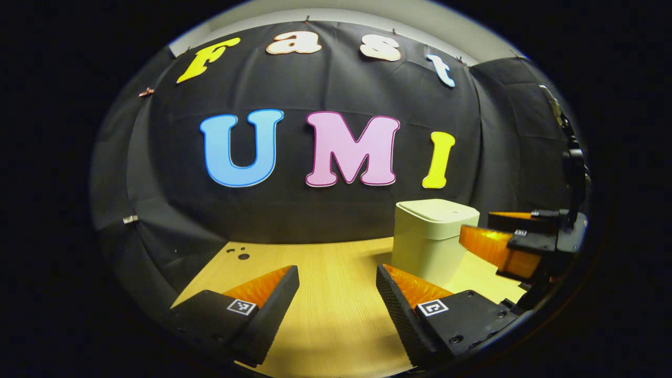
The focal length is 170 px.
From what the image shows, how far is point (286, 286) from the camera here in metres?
0.110

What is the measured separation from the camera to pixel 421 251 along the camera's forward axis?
1.105ft

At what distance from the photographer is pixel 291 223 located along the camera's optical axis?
661 millimetres

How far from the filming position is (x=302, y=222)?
2.191ft

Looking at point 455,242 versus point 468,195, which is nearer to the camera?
point 455,242

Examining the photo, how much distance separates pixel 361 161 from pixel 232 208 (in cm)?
56.3

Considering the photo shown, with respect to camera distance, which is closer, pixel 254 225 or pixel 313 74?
pixel 313 74

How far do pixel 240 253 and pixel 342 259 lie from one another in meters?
0.441

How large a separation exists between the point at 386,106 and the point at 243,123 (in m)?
0.542

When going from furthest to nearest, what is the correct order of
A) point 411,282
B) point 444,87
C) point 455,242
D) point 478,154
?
point 478,154 → point 444,87 → point 455,242 → point 411,282

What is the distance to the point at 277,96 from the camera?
0.488m

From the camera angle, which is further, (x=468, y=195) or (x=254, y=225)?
(x=468, y=195)

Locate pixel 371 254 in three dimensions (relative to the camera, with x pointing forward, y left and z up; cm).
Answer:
(64.9, -14.4, -28.5)

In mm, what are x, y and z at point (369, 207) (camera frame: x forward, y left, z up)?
(681, -134, -59)

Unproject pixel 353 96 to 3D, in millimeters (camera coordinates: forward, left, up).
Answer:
(533, -61, 418)

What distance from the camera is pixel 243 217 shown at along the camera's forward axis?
2.026 feet

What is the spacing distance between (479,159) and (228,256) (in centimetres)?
137.2

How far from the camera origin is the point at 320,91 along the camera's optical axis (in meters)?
0.508

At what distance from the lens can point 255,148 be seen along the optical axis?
0.531m

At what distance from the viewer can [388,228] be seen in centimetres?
71.9

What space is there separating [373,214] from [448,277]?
420 mm

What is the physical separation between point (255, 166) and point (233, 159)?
0.313ft

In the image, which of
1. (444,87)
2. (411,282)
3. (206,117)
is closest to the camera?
(411,282)
